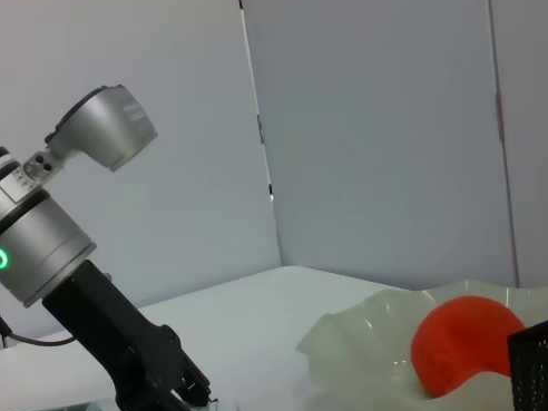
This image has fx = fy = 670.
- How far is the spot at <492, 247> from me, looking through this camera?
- 70.4 centimetres
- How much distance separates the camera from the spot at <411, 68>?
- 74.2 centimetres
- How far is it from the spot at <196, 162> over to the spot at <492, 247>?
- 42.8 centimetres
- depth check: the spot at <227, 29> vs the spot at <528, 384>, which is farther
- the spot at <227, 29>
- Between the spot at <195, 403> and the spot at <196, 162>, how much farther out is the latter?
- 50.2 centimetres
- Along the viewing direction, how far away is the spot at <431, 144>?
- 74.1 centimetres
